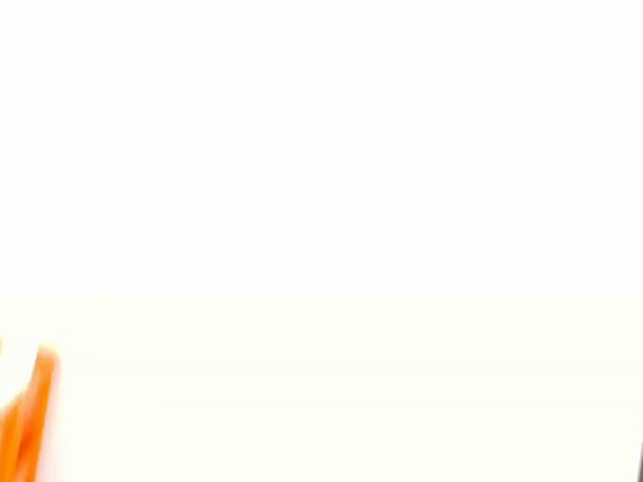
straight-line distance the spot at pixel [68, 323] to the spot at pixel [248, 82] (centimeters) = 21.6
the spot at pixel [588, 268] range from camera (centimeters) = 60.2
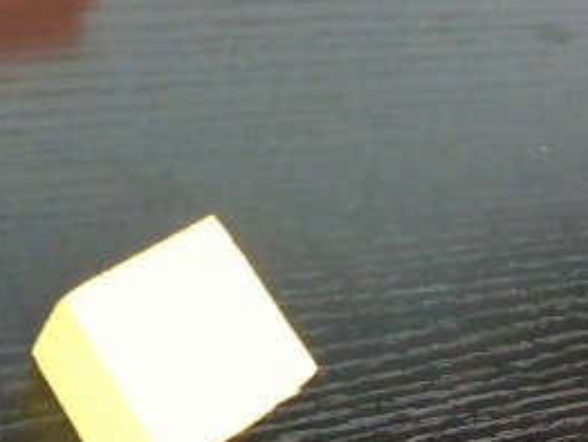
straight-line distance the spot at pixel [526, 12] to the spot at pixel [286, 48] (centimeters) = 7.2
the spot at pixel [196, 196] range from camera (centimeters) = 30.9
